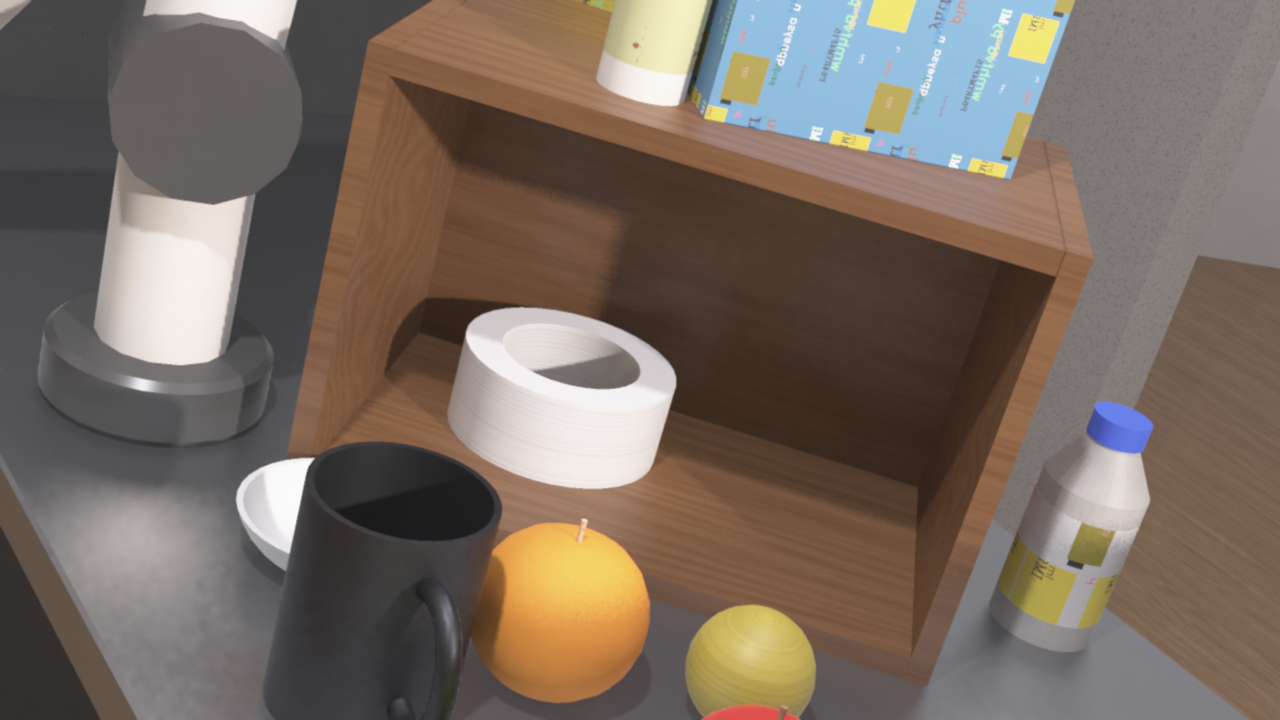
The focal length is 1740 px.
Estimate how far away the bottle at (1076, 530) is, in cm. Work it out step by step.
Actual size: about 13.2 cm
Edges: (1031, 643), (1127, 407)
Size in pixels = sqrt((1127 - 1031)^2 + (643 - 407)^2) = 255 px
Depth = focal length * actual size / size in pixels = 1740 * 13.2 / 255 = 90.1 cm
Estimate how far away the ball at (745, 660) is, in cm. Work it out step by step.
Actual size: about 5.5 cm
Edges: (686, 660), (814, 661)
Size in pixels = sqrt((814 - 686)^2 + (661 - 660)^2) = 128 px
Depth = focal length * actual size / size in pixels = 1740 * 5.5 / 128 = 74.8 cm
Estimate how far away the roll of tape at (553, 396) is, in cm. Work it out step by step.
Actual size: about 11.2 cm
Edges: (457, 372), (663, 424)
Size in pixels = sqrt((663 - 457)^2 + (424 - 372)^2) = 212 px
Depth = focal length * actual size / size in pixels = 1740 * 11.2 / 212 = 91.9 cm
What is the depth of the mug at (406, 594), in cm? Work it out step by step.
Actual size: about 7.5 cm
Edges: (286, 570), (477, 609)
Size in pixels = sqrt((477 - 286)^2 + (609 - 570)^2) = 195 px
Depth = focal length * actual size / size in pixels = 1740 * 7.5 / 195 = 66.9 cm
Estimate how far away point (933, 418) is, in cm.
99.0
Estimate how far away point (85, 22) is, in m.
1.243
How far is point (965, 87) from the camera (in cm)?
80.6
